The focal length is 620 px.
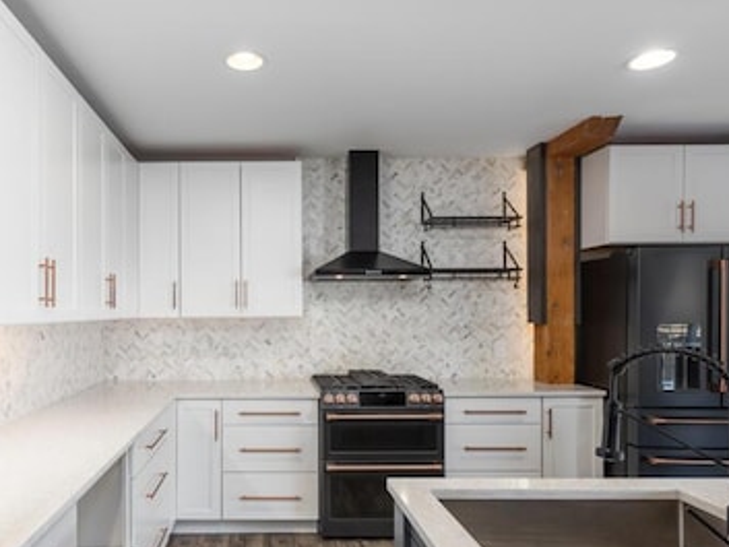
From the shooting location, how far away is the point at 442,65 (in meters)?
2.83

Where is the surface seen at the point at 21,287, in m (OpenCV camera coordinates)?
(-1.08, 0.04, 1.82)

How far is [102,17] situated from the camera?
2.19 metres

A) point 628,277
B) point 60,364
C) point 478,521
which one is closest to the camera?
point 478,521

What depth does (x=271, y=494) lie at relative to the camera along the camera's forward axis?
3.56m

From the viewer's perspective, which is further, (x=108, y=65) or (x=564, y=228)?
(x=564, y=228)

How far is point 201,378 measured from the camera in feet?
13.6

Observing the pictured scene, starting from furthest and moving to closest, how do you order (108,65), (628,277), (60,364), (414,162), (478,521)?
(414,162) > (628,277) > (60,364) > (108,65) > (478,521)

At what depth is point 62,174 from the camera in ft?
7.45

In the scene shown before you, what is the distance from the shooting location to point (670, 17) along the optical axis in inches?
100

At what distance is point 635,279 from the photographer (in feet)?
12.1

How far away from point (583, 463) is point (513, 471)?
0.41m

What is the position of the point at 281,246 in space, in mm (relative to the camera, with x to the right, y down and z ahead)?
(-532, -160, 3916)

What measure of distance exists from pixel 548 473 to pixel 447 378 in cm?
87

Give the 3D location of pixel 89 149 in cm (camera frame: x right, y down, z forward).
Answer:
(-122, -55, 267)

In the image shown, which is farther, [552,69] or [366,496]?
[366,496]

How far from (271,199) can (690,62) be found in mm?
2182

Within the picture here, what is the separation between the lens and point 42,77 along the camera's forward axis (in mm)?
2038

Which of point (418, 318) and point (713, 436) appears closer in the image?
point (713, 436)

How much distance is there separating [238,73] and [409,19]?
31.6 inches

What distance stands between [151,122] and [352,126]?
1.12 meters

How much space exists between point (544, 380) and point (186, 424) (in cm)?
229

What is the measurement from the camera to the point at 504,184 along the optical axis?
4492 millimetres
